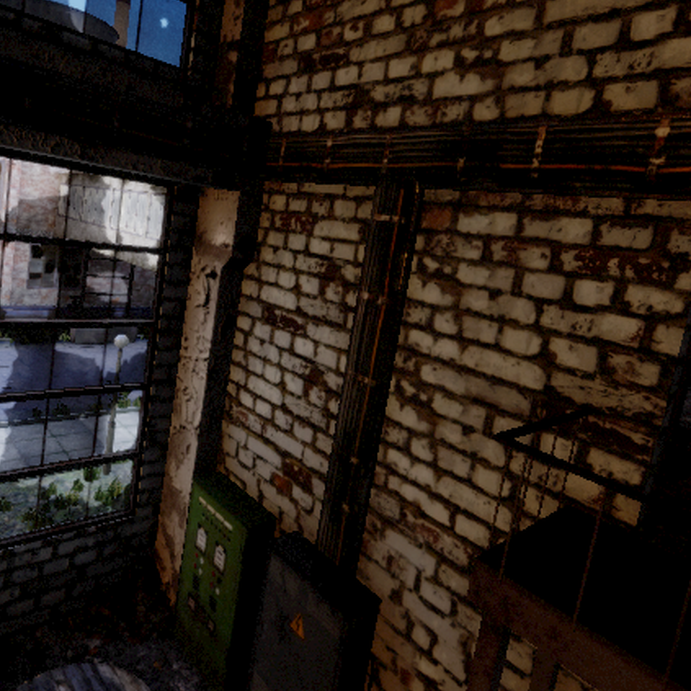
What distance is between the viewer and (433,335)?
17.3ft

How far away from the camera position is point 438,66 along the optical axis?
5069 millimetres

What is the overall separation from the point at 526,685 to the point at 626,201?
13.1ft

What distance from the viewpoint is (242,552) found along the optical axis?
21.7 ft

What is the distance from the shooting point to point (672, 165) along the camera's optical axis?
381 cm

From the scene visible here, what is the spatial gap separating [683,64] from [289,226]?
4243mm

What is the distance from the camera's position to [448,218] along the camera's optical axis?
16.7 ft

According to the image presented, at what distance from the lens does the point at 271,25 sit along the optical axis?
22.2ft

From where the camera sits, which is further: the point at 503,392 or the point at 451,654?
the point at 451,654

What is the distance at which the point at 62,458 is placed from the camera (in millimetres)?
12798

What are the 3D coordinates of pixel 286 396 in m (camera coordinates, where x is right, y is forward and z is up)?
(-0.80, 6.80, -0.63)

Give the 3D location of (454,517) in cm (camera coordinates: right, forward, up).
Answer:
(98, 522, -157)

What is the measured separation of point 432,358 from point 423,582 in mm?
2192

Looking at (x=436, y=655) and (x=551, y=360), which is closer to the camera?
(x=551, y=360)

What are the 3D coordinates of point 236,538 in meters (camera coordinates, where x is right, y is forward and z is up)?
(-1.42, 6.71, -2.38)

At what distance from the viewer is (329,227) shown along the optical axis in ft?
20.2

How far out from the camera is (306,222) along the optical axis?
6.44 meters

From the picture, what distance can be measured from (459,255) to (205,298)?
388cm

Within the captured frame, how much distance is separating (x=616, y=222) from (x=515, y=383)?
1.51 metres

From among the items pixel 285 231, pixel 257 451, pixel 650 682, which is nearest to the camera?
pixel 650 682

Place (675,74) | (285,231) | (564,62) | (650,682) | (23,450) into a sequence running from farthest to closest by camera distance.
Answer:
(23,450)
(285,231)
(564,62)
(675,74)
(650,682)

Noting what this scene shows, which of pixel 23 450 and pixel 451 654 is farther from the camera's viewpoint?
pixel 23 450

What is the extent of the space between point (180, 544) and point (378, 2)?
775 centimetres
